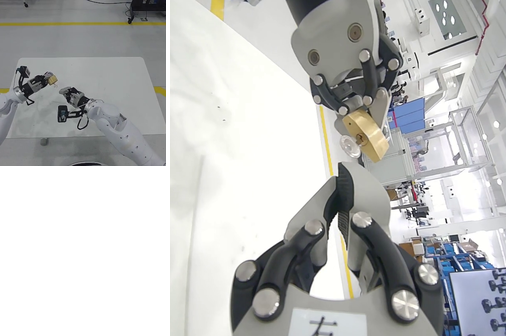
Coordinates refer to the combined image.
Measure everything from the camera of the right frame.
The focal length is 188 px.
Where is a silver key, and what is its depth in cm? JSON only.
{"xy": [348, 146], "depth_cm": 16.0}
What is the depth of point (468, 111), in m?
2.999
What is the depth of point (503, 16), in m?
3.568
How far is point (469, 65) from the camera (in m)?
5.420
